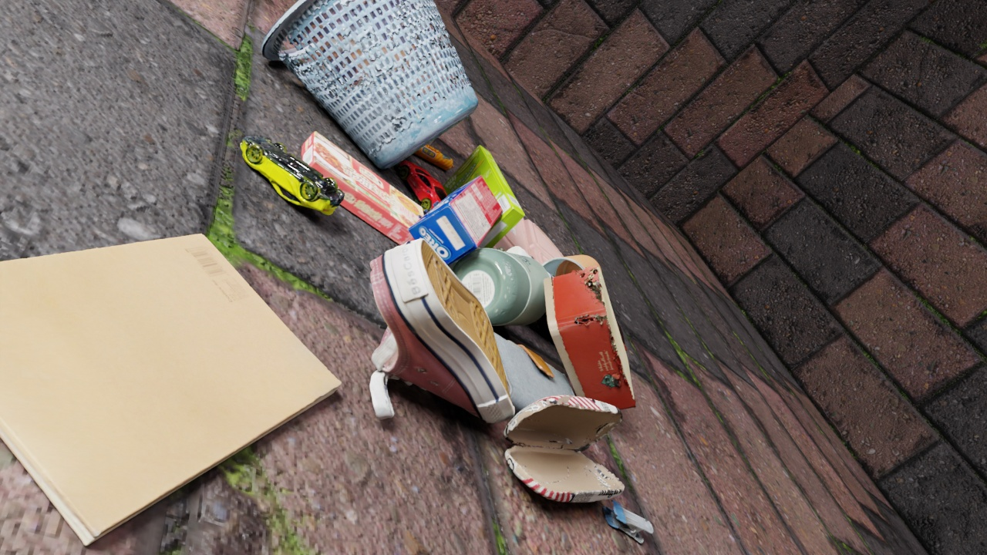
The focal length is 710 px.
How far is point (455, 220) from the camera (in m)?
0.780
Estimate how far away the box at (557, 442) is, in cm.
63.6
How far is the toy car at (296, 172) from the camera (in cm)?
64.9
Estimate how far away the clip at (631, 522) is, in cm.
68.7
